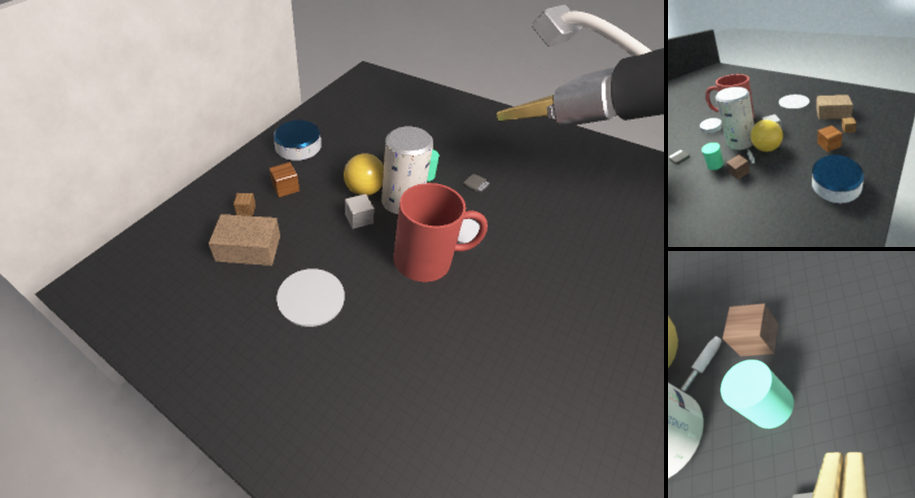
Q: Depth of the point at [761, 256] from the viewer (cm)? Leave out the unit.
A: 32.8
Q: What depth would a depth sensor at the camera report for the cylinder seen at [757, 393] (cm)? Leave out the unit.
A: 21.8
Q: depth from camera for the cube seen at [751, 330]
I need it in cm. Leave out the unit.
A: 25.9
Q: Could you figure out which of the point at [892, 424] and the plug seen at [703, 361] is farther away?
A: plug seen at [703, 361]
Q: Say the depth of the point at [710, 462]. I need it in cm. Leave out the unit.
A: 25.7
